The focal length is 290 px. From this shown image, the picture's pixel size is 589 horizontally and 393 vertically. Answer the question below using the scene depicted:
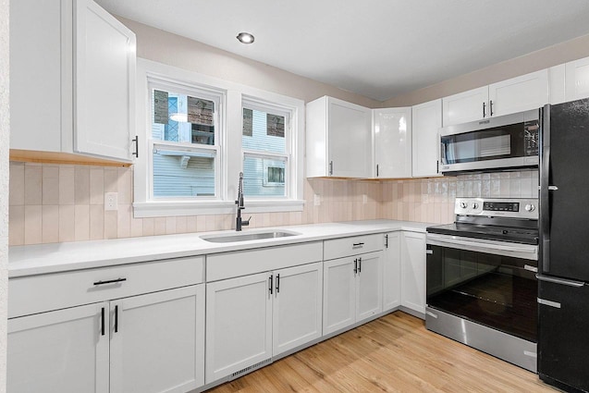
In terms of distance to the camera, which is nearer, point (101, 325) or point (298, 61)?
point (101, 325)

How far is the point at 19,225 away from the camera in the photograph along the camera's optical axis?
1698 millimetres

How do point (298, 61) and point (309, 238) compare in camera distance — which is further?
point (298, 61)

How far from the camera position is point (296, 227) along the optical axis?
2.86 meters

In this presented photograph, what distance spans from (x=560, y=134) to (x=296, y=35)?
1933 millimetres

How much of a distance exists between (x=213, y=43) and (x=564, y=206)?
277cm

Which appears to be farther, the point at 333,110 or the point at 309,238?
the point at 333,110

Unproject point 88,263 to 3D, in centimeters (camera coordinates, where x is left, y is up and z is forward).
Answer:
(97, -31, 135)

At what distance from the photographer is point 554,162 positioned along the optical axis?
5.93 feet

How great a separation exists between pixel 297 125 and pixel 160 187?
1482mm

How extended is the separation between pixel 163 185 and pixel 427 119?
8.66 feet

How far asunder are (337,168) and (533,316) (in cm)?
189

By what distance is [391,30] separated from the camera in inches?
86.2

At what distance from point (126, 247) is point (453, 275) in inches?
97.2

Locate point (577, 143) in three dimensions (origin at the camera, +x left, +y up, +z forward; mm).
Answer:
(-1698, 317, 1725)

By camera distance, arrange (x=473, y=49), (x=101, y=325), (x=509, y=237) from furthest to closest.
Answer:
(x=473, y=49), (x=509, y=237), (x=101, y=325)

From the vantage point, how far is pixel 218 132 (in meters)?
2.57

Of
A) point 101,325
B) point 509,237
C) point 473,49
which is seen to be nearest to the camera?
point 101,325

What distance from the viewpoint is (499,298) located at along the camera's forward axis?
2132mm

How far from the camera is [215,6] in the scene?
194 cm

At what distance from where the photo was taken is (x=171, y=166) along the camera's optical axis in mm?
2379

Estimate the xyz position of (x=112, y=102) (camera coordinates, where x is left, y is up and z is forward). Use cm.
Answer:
(108, 56, 170)

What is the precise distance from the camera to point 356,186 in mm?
3544
